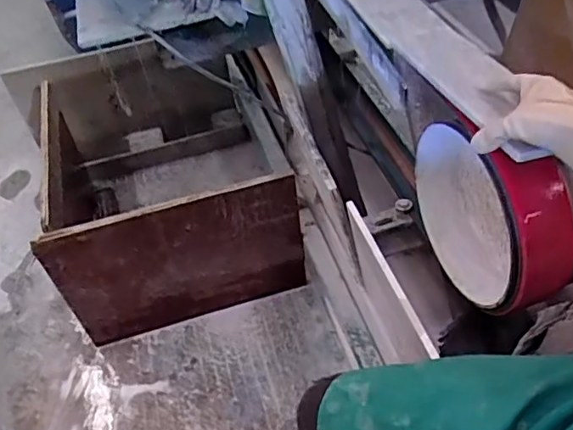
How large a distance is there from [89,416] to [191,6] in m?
0.95

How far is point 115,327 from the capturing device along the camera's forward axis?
1.40 metres

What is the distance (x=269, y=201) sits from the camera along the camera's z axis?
121.8cm

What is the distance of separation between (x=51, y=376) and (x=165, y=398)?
311mm

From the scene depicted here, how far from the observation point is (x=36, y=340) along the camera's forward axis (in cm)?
145.9

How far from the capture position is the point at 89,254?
1187mm

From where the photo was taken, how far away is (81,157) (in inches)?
73.16

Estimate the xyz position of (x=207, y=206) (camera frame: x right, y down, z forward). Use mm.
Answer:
(-170, -18, 1190)

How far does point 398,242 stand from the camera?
1072 millimetres

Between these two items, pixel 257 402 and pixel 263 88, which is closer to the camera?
pixel 257 402

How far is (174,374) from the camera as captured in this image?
1.34 m

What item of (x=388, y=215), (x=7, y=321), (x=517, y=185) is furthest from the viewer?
(x=7, y=321)

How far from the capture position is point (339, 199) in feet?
2.95

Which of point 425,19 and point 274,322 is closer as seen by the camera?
point 425,19

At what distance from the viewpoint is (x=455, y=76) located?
71.9 cm

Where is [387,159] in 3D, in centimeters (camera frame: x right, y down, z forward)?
(20.7, -11.5, 112.8)

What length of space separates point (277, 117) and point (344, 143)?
41.0 cm

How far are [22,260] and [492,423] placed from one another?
5.009ft

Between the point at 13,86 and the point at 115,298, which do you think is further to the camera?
the point at 13,86

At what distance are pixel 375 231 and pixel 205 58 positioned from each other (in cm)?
64.3

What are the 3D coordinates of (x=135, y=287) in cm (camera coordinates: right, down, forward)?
(-35.4, 16.9, 129.6)

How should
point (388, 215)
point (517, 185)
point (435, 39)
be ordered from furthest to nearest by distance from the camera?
point (388, 215) > point (435, 39) > point (517, 185)

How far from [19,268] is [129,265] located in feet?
1.93
